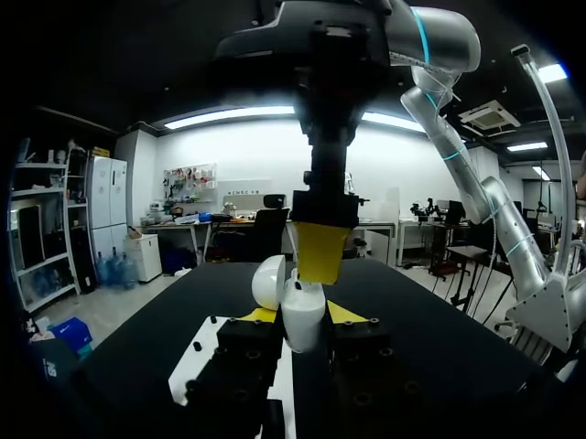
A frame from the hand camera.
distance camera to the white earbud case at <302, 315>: 0.11 m.
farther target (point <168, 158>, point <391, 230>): Point <168, 158>.
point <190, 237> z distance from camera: 2.76 m.
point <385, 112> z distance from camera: 2.58 m.
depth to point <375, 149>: 3.11 m.
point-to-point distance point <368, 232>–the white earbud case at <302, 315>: 3.38 m.
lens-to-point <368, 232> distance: 3.31 m.
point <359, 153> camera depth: 3.09 m.
